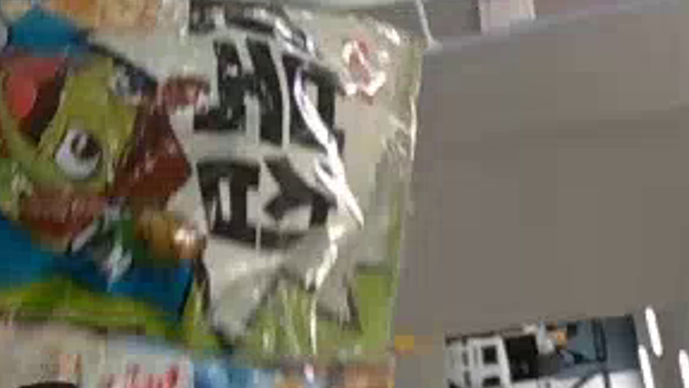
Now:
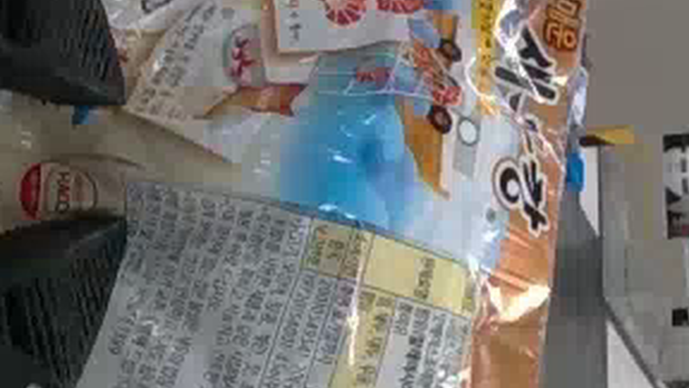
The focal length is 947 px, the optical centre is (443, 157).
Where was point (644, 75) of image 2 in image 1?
[426, 281]
